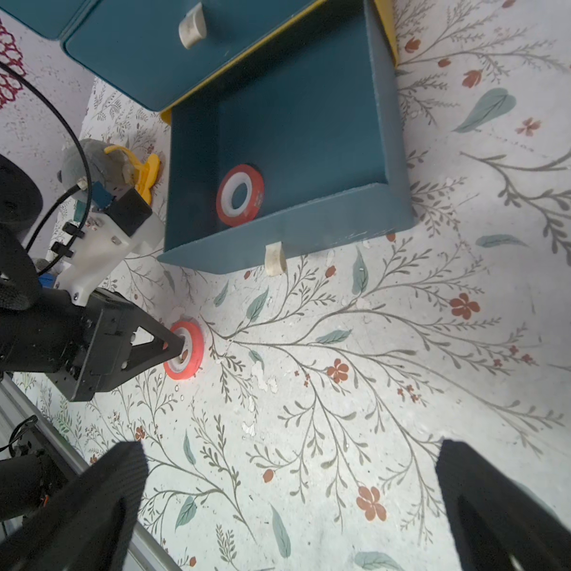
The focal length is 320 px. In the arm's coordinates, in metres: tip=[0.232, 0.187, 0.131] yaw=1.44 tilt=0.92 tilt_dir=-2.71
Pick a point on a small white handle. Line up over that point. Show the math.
Small white handle: at (191, 28)
Going straight down, the gripper lands at: (408, 420)
Offset right in the image: about -0.069 m
Offset up in the image: about 0.202 m
Image right, in the arm's axes = (cos(yaw), sin(yaw)) = (cos(1.44), sin(1.44)) = (0.130, 0.991)
Image up, in the arm's axes = (-sin(yaw), cos(yaw)) = (-0.991, 0.130)
Move = offset right * image right + offset up * image up = -0.069 * (0.130, 0.991) + 0.202 * (-0.991, 0.130) = (-0.209, -0.042) m
New position = tip + move = (0.232, 0.187) + (-0.209, -0.042) = (0.023, 0.145) m
Distance to move = sqrt((-0.209)^2 + (-0.042)^2) = 0.213 m
Already lined up (within 0.02 m)? 0.213 >= 0.02, so no
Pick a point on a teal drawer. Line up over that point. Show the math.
Teal drawer: at (124, 40)
Going straight down, the gripper lands at: (408, 420)
Offset right in the image: about -0.122 m
Offset up in the image: about 0.218 m
Image right, in the arm's axes = (cos(yaw), sin(yaw)) = (cos(1.44), sin(1.44)) = (0.130, 0.991)
Image up, in the arm's axes = (-sin(yaw), cos(yaw)) = (-0.991, 0.130)
Move = offset right * image right + offset up * image up = -0.122 * (0.130, 0.991) + 0.218 * (-0.991, 0.130) = (-0.232, -0.093) m
New position = tip + move = (0.232, 0.187) + (-0.232, -0.093) = (0.000, 0.094) m
Distance to move = sqrt((-0.232)^2 + (-0.093)^2) = 0.250 m
Already lined up (within 0.02 m)? 0.250 >= 0.02, so no
